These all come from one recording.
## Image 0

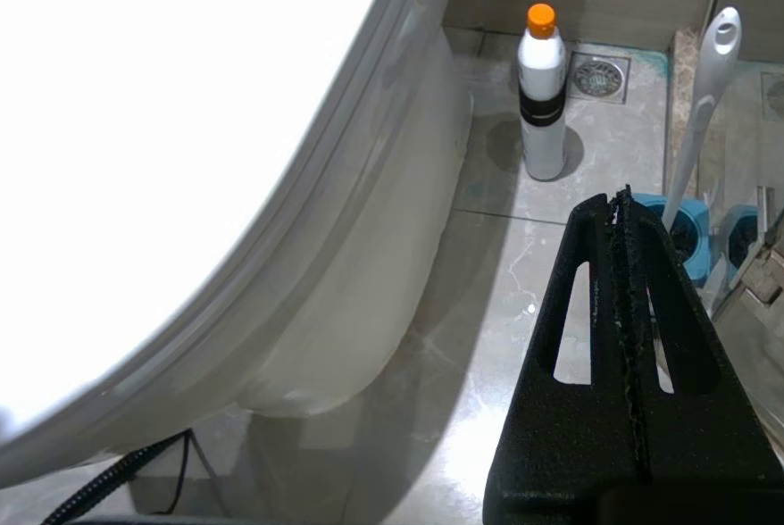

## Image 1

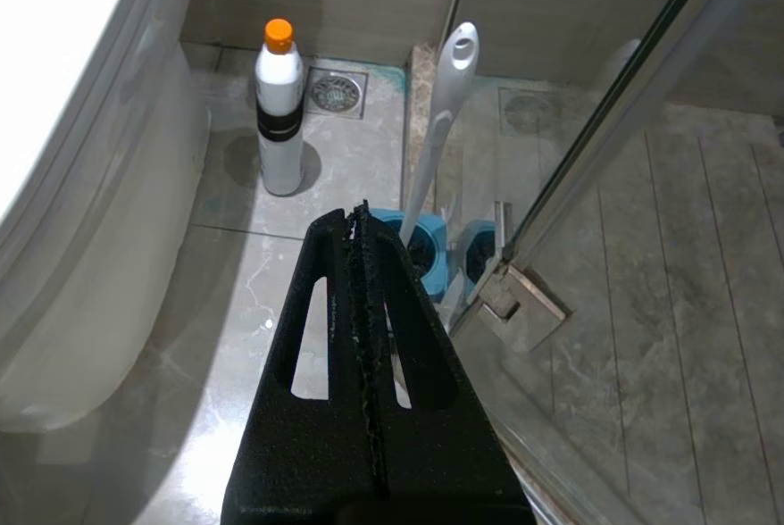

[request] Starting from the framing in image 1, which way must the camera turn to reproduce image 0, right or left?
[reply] left
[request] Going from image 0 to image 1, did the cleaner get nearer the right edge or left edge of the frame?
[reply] left edge
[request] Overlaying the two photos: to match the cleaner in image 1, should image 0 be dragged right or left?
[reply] left
